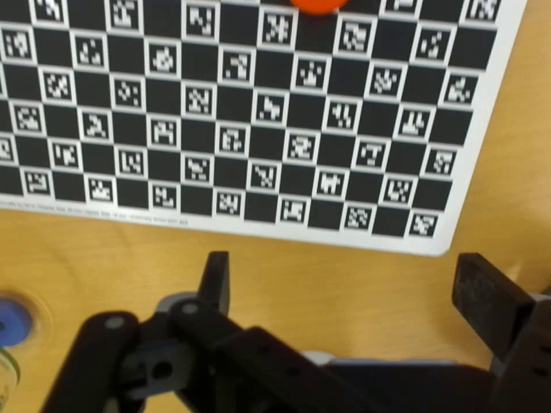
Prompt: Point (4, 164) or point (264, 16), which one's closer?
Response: point (264, 16)

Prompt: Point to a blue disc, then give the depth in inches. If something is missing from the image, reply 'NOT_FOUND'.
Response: (3, 320), 11.5 inches

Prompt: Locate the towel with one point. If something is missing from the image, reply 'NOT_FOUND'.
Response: NOT_FOUND

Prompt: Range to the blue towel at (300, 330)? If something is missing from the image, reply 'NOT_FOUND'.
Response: NOT_FOUND

